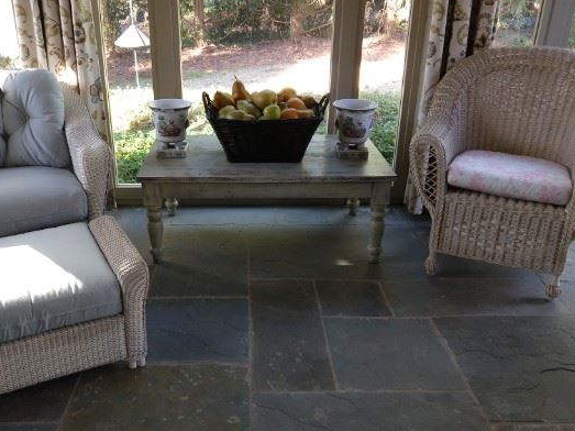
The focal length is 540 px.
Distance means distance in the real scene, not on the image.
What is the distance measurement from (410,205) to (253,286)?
1.09m

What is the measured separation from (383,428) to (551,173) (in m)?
1.33

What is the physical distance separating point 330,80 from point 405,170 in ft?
2.17

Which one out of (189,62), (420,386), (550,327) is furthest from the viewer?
(189,62)

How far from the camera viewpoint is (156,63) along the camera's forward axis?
2744mm

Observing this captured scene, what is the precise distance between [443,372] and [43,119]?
1911 mm

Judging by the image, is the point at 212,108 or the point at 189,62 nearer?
the point at 212,108

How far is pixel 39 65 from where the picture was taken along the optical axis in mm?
2518

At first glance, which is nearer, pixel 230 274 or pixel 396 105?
pixel 230 274

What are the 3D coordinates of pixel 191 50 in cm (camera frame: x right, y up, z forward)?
(-50, 86, 276)

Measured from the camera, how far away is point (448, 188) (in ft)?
7.90

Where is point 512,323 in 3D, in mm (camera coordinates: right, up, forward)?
(879, -423, 2190)

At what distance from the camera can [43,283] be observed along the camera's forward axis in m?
1.59

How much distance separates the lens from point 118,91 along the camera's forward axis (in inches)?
111

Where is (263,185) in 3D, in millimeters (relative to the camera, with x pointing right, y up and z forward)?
(-106, 131, 2332)

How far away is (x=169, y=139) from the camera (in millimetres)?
2445

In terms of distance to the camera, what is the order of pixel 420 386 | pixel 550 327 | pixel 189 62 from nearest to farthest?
pixel 420 386, pixel 550 327, pixel 189 62

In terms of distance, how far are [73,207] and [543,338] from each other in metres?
1.89

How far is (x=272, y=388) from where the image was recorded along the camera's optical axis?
70.7 inches

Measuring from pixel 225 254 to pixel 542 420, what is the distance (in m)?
1.46

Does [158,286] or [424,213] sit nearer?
[158,286]

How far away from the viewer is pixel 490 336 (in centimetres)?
211

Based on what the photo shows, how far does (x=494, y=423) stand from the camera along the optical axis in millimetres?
1720
